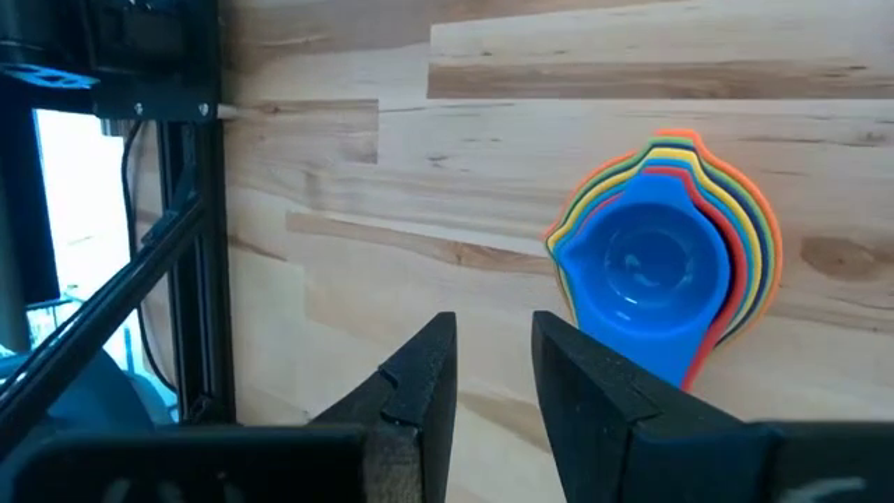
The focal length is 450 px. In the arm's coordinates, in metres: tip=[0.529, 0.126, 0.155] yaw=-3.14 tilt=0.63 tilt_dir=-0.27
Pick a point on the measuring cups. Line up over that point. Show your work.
Measuring cups: at (664, 273)
Spot straight below the gripper: (611, 262)
Offset right in the picture ≈ 0.019 m
Offset up in the picture ≈ -0.003 m
Picture right, in the arm's axes = (cos(yaw), sin(yaw)) = (cos(-3.14), sin(-3.14)) = (-1.000, -0.002)
Picture up, in the arm's axes = (-sin(yaw), cos(yaw)) = (0.002, -1.000)
Move = offset right · picture right + offset up · picture up = 0.019 · (-1.000, -0.002) + (-0.003) · (0.002, -1.000) = (-0.019, 0.003) m
Target = tip + move = (0.529, 0.126) + (-0.019, 0.003) = (0.510, 0.129) m
Length of the move = √((-0.019)² + 0.003²) = 0.019 m
Lined up before moving (within 0.02 m)? 0.019 < 0.02, so yes
